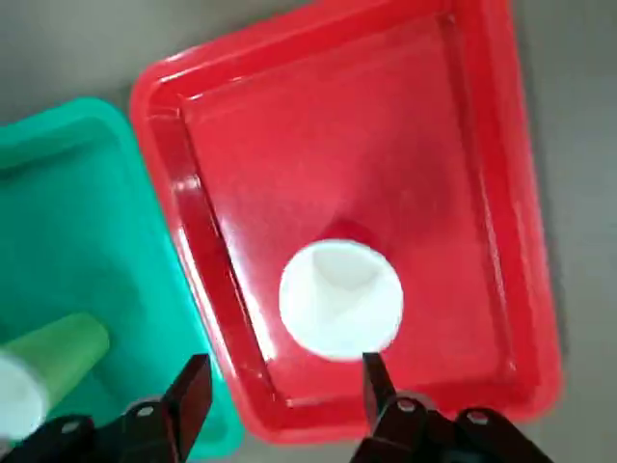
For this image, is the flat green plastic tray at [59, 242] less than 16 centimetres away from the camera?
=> no
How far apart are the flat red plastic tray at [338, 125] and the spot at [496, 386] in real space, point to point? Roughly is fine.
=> 25 centimetres
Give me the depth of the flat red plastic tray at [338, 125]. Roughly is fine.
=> 29 centimetres
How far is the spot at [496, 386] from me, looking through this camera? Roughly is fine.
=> 31 centimetres
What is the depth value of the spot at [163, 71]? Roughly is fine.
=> 27 centimetres
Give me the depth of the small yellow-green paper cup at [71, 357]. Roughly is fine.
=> 32 centimetres
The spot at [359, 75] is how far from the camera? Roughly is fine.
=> 28 centimetres
